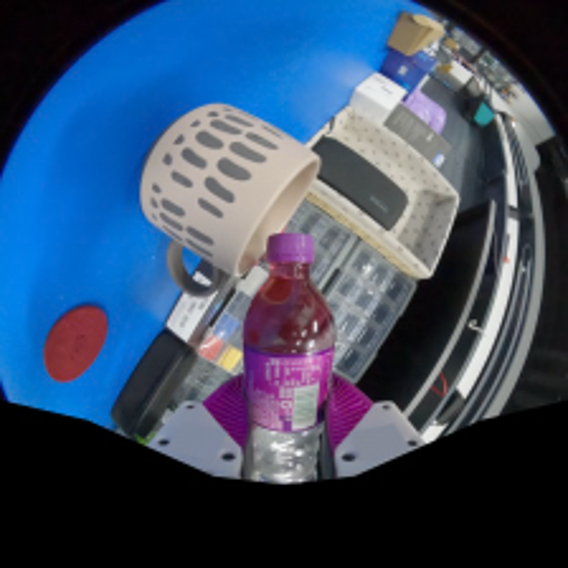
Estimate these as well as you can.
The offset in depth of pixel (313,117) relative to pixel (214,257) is 6.7 inches.
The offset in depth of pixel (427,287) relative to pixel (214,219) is 16.7 inches.
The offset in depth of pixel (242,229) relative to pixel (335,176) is -10.5 inches.
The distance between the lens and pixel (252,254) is 6.6 inches.
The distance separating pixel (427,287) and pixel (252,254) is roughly 21.5 inches.
